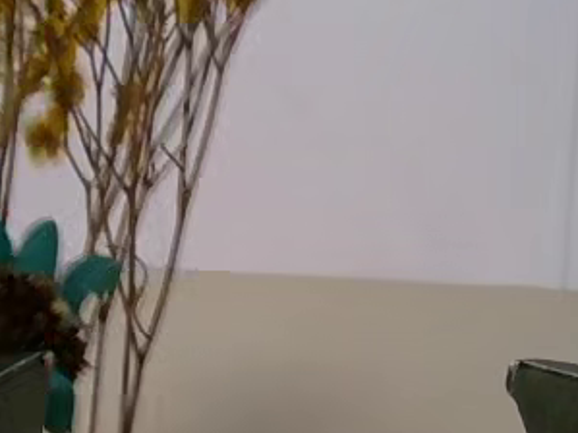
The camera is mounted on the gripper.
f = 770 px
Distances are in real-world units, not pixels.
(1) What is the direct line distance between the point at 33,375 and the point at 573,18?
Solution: 23.9 inches
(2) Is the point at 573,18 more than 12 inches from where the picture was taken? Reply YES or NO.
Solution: YES
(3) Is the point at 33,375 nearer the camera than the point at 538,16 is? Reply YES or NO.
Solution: YES
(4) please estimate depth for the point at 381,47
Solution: The point at 381,47 sits about 26.1 inches away.
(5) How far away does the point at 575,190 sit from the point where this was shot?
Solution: Somewhere near 25.7 inches.
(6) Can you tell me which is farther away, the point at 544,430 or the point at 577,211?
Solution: The point at 577,211 is farther.
